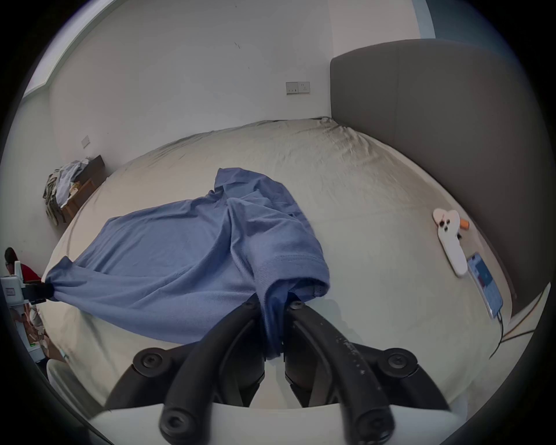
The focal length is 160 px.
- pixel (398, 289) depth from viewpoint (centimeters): 18.6
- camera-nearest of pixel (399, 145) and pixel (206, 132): pixel (399, 145)
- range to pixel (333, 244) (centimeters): 25.9
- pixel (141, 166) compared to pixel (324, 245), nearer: pixel (324, 245)
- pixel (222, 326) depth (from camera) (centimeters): 6.6
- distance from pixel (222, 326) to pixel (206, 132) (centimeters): 134.3
